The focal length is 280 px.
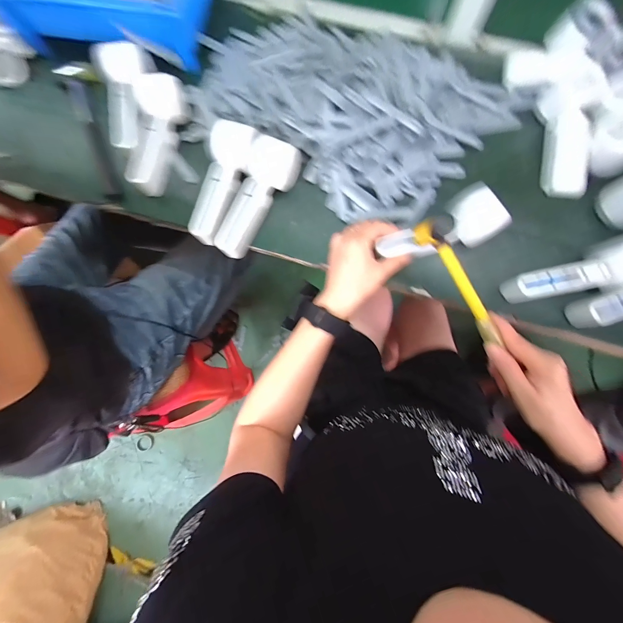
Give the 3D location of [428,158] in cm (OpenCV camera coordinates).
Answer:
(16.5, -21.5, 40.0)

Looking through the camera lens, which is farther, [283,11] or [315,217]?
[283,11]

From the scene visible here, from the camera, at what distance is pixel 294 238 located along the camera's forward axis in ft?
1.342

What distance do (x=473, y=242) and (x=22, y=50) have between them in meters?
0.766

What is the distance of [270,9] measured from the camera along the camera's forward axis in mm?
475

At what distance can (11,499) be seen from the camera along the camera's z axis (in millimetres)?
1016

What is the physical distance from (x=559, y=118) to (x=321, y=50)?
1.164 feet

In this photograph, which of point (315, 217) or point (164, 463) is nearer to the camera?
point (315, 217)

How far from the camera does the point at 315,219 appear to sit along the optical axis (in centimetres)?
40.9

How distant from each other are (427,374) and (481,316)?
0.663 feet

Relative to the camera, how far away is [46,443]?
0.416 m

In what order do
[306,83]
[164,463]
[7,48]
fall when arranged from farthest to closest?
[164,463], [7,48], [306,83]

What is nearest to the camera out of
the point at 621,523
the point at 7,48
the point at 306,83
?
the point at 621,523

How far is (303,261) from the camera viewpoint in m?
0.400

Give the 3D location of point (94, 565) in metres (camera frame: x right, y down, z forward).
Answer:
(-0.702, 0.824, 0.922)

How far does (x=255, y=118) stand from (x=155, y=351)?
0.432 meters

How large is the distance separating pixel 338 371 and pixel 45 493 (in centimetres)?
129.8

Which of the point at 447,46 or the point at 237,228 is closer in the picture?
the point at 237,228

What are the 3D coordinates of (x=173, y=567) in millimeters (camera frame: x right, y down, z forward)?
(-80, 147, 164)

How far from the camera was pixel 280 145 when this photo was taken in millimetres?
382

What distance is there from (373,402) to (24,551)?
1150mm

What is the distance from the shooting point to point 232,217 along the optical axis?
36.7 centimetres

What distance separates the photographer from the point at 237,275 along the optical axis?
65.2 cm
